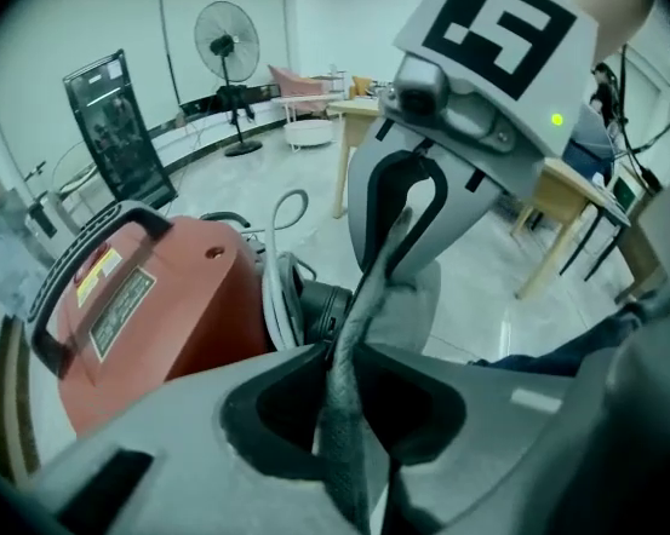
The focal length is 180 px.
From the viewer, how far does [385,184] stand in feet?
0.42

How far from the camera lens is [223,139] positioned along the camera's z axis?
1707 millimetres

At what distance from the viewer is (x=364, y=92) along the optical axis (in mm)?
2175

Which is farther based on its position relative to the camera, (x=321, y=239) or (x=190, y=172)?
(x=190, y=172)

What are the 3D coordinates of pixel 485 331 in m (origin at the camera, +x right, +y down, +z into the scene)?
(0.493, 0.219, 0.489)

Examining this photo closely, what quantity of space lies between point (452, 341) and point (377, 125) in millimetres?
603

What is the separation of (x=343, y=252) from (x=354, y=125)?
456mm

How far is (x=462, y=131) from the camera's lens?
0.231 ft

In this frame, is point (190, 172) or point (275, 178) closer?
point (275, 178)

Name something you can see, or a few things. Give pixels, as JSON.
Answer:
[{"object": "grey fabric dust bag", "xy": [418, 311]}]

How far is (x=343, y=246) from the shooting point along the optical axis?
0.73m

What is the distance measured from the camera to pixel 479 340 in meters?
0.47

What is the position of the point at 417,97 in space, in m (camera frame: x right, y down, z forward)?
(0.043, -0.088, 0.067)

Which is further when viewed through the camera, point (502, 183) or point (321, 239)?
point (321, 239)

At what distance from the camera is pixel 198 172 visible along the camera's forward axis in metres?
1.31

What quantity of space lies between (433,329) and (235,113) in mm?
2587

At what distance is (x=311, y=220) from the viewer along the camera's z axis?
830 millimetres

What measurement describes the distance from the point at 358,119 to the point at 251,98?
103.03 inches
